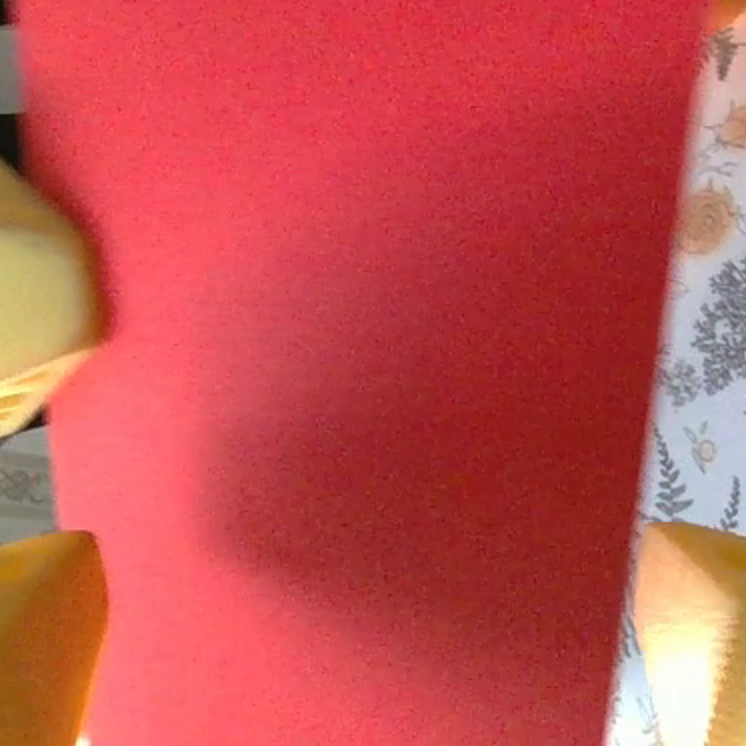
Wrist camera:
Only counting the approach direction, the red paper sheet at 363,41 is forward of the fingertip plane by 19 millimeters.
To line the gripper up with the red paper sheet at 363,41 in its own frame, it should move 1 millimeter to the left and 58 millimeters up.
